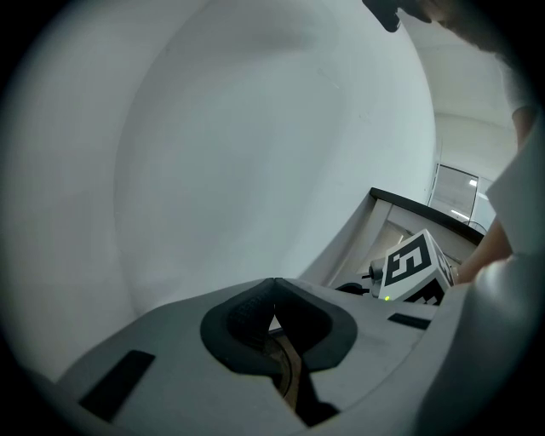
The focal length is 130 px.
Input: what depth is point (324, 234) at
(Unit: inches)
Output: approx. 12.3 in
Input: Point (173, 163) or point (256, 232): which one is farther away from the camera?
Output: point (256, 232)
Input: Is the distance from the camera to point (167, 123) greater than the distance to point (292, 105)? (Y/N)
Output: N
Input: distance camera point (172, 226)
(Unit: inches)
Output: approx. 6.7 in
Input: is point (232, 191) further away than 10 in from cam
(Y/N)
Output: N
